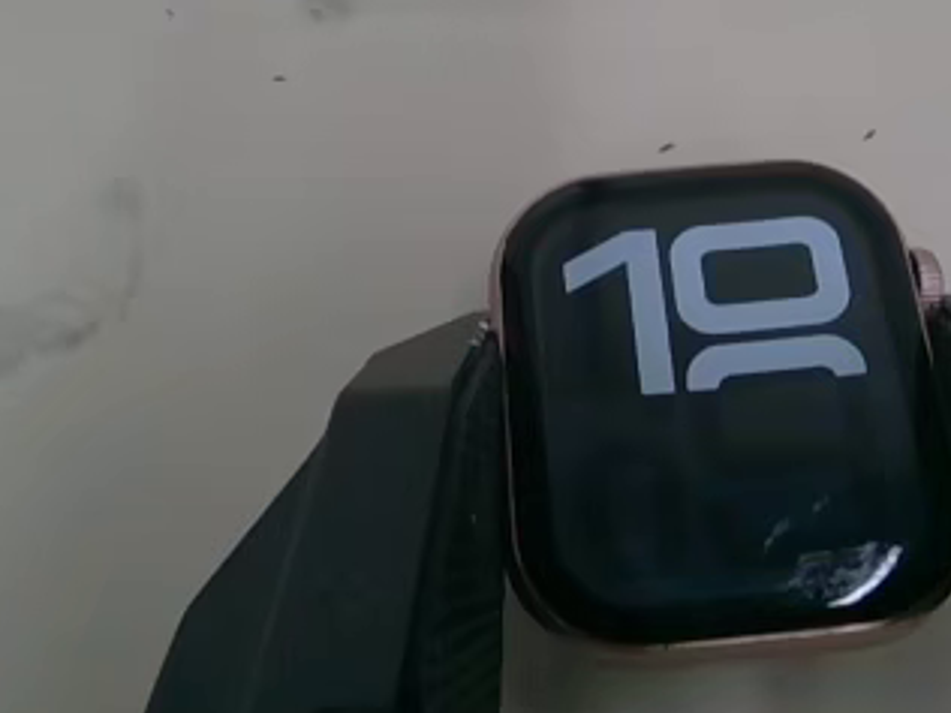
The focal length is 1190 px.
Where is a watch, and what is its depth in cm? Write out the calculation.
Location: (711, 338)
Opposite edges: (708, 169), (735, 641)
Apparent span = sqrt((735 - 708)^2 + (641 - 169)^2) = 473 px
Physical span: about 3.7 cm
Depth = focal length * physical span / apparent span = 1190 * 3.7 / 473 = 9.3 cm
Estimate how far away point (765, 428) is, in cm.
9.0
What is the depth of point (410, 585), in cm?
6.4
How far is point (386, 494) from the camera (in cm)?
7.0
